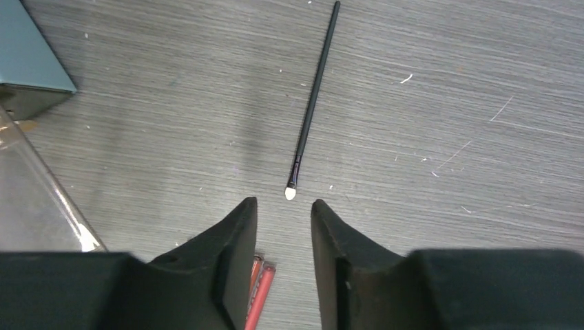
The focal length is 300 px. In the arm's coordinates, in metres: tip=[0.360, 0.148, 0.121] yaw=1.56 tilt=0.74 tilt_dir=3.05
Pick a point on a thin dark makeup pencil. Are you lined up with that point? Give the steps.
Thin dark makeup pencil: pixel (293, 180)
Where the gripper would land if lowered straight down: (275, 172)
Error right in the image: about 0.014 m
Error up in the image: about -0.007 m
Image right, in the arm's axes = (cos(yaw), sin(yaw)) = (cos(1.56), sin(1.56)) = (0.011, 1.000)
Image up, in the arm's axes = (-sin(yaw), cos(yaw)) = (-1.000, 0.011)
Move = error right * image right + error up * image up = 0.014 * (0.011, 1.000) + (-0.007) * (-1.000, 0.011) = (0.007, 0.014) m
New position = tip + move = (0.360, 0.148) + (0.007, 0.014) = (0.367, 0.162) m
Length of the move = sqrt(0.007^2 + 0.014^2) = 0.016 m
Lined up (within 0.02 m)? 0.016 < 0.02, so yes
